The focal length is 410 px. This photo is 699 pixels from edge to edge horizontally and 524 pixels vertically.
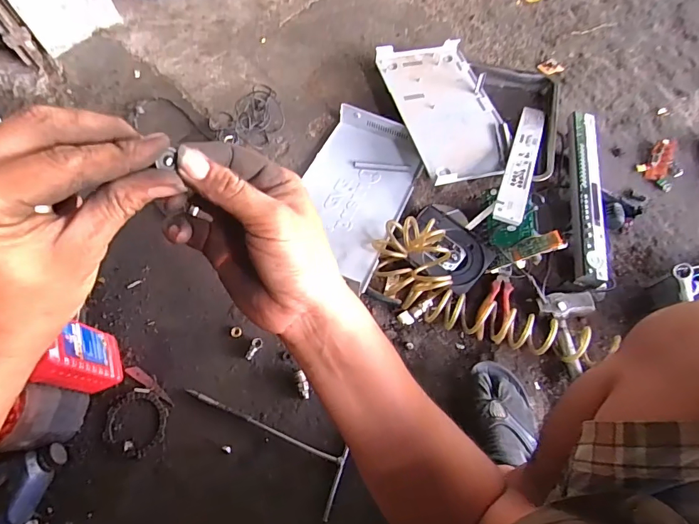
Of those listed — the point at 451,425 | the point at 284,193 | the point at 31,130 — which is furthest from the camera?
the point at 451,425

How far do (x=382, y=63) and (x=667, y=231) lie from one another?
2.465 feet

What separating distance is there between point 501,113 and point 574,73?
0.932ft

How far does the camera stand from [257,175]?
0.922ft

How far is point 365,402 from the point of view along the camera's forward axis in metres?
0.313

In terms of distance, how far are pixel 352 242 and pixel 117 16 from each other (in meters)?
0.949

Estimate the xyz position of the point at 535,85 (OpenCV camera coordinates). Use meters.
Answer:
(0.458, -0.434, 1.020)

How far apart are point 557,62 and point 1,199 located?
1254 millimetres

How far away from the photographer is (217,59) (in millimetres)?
1105

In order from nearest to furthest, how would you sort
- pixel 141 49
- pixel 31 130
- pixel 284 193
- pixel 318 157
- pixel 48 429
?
pixel 31 130 → pixel 284 193 → pixel 48 429 → pixel 318 157 → pixel 141 49

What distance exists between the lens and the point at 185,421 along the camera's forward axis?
2.460ft

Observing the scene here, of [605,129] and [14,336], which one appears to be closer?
[14,336]

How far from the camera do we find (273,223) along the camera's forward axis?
25.1 centimetres

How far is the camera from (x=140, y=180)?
0.745 ft

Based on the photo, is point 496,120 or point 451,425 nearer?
point 451,425

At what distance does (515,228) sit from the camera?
83.9 centimetres

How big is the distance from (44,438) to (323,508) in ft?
1.545

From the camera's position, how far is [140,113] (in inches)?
39.56

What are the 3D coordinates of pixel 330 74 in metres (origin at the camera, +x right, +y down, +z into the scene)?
(-0.051, -0.496, 1.100)

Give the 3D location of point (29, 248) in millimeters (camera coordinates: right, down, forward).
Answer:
(-154, -6, 201)

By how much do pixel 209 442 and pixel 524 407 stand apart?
21.59 inches

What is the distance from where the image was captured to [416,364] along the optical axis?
78.7 centimetres
